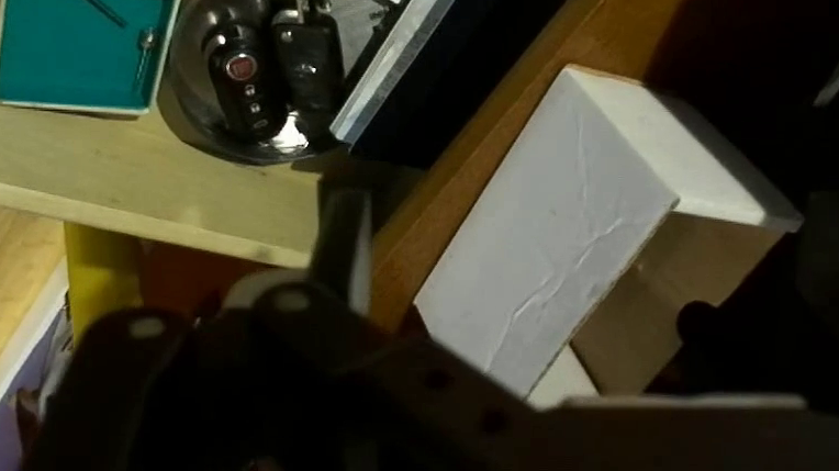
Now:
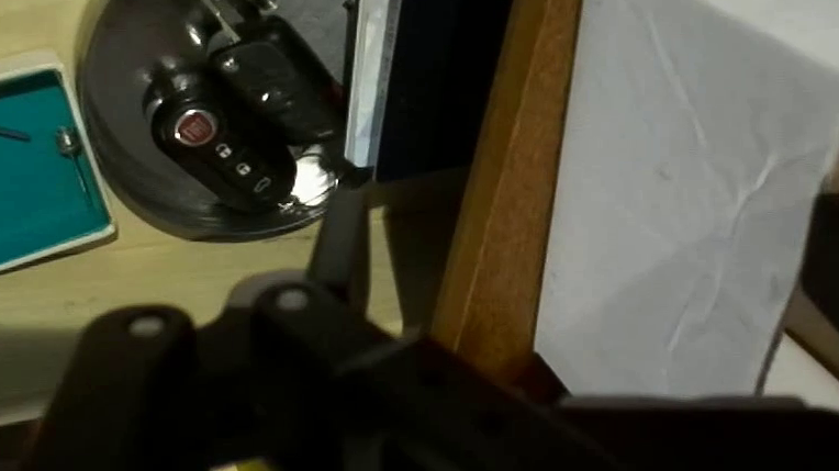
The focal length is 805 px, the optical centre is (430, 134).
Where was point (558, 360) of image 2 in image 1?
[429, 311]
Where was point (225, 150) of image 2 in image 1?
[251, 90]
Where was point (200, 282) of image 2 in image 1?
[180, 171]
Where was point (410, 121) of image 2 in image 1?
[387, 122]
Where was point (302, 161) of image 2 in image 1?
[289, 118]
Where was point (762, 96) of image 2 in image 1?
[626, 186]
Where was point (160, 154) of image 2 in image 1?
[206, 74]
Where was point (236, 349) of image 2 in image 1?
on the gripper
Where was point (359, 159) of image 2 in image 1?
[340, 134]
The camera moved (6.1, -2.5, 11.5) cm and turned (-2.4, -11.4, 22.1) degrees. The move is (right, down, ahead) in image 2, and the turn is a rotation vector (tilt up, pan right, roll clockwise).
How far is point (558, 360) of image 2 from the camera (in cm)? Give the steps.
Match in image 1: (429, 311)
Lens distortion: small
With the camera's turn undone = (429, 311) rotated by (2.4, 11.4, -22.1) degrees = (649, 237)
Parallax in y = 237 − 360 = -123 px
Pixels from centre = 237 − 134 = 103 px
Depth = (focal length × move down − pixels from centre × move ahead) ÷ parallax = (805 × (-2.5) − 103 × 11.5) ÷ (-123) = (-2012.5 − 1184.5) ÷ (-123) = -3197 ÷ (-123) = 26.0 cm
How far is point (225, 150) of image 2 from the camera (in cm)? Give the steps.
Match in image 1: (251, 90)
Lens distortion: small
With the camera's turn undone = (251, 90) rotated by (2.4, 11.4, -22.1) degrees = (400, 97)
Parallax in x = 400 − 225 = 175 px
Pixels from centre = 400 − 430 = -30 px
Depth = (focal length × move right − pixels from centre × move ahead) ÷ parallax = (805 × 6.1 − (-30) × 11.5) ÷ 175 = (4910.5 − (-345)) ÷ 175 = 5255.5 ÷ 175 = 30.0 cm
